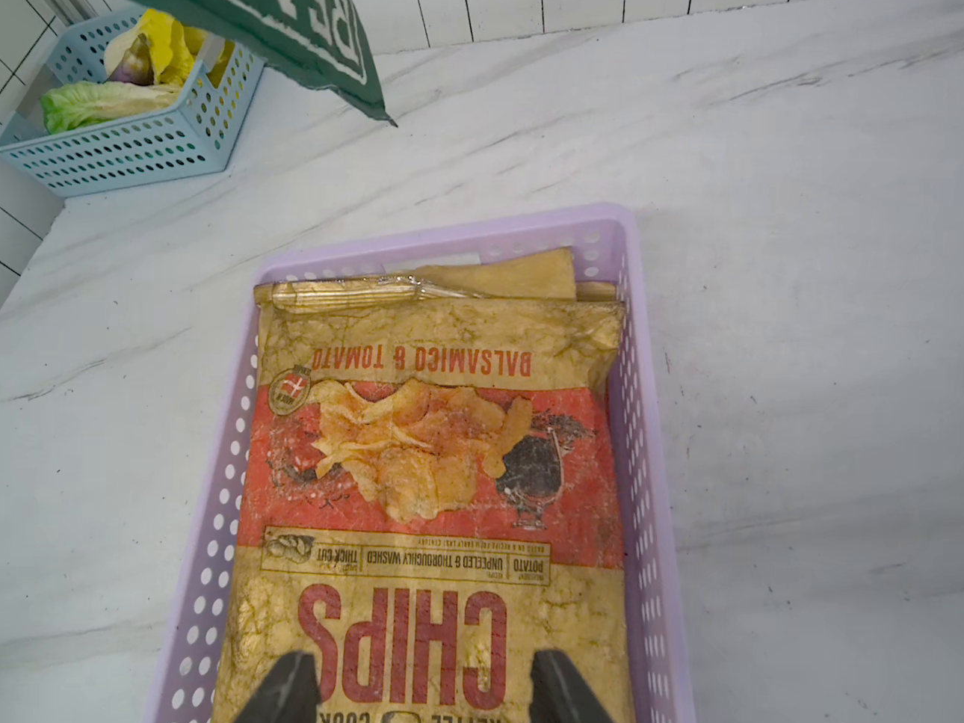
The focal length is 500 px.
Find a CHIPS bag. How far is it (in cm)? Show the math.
Pixel: (428, 536)
Opposite edges: (237, 551), (621, 542)
Apparent size = sqrt((621 - 237)**2 + (551 - 542)**2) = 384 px
Real size ~ 20.8 cm
Depth = focal length * real size / apparent size = 500 * 20.8 / 384 = 27.1 cm
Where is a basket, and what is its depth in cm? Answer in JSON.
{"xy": [598, 228], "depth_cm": 30.1}
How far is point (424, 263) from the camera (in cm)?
34.2
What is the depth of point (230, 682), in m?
0.262
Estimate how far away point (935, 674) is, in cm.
23.8
